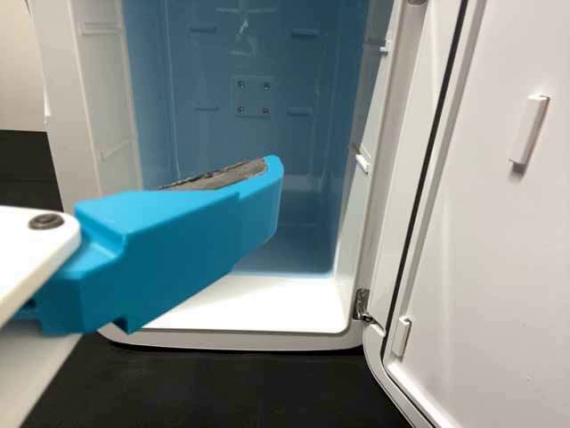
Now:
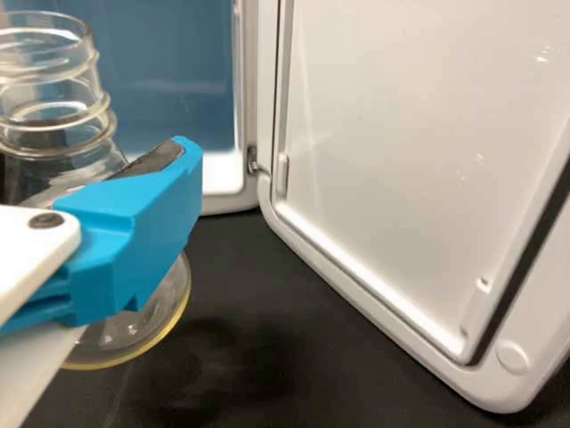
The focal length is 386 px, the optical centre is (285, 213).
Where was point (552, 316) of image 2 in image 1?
out of view
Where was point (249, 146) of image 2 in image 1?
[360, 289]
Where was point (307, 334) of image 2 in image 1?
out of view
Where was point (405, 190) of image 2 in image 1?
out of view
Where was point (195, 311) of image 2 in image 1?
out of view
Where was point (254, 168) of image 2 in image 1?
[363, 315]
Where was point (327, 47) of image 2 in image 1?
[481, 234]
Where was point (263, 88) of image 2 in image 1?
[385, 241]
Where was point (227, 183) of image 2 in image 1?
[329, 321]
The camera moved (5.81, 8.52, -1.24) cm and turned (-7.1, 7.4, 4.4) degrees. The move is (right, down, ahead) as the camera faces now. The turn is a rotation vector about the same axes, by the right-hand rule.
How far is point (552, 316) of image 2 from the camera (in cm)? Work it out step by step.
Same point in image 1: out of view, so can't triangulate
Estimated depth ≈ 18.0 cm
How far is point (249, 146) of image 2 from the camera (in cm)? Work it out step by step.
Same point in image 1: (360, 289)
Lens distortion: small
With the camera's turn undone = (360, 289) rotated by (7.1, -7.4, -4.4) degrees = (312, 236)
Shift in y = 236 - 146 = 90 px
Pixels from centre = 236 - 213 = 23 px
Depth = (focal length * move down - pixels from centre * move ahead) / shift = (386 * 8.52 - 23 * (-1.24)) / 90 = (3288.72 - (-28.52)) / 90 = 3317.24 / 90 = 36.9 cm
